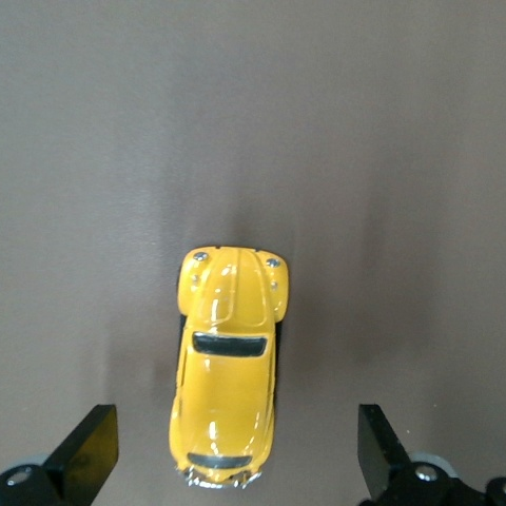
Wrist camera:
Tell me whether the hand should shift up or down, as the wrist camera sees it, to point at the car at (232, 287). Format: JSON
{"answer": "up"}
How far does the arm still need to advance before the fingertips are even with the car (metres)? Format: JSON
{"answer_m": 0.008}
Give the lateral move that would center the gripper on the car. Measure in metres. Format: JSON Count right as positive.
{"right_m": -0.003}
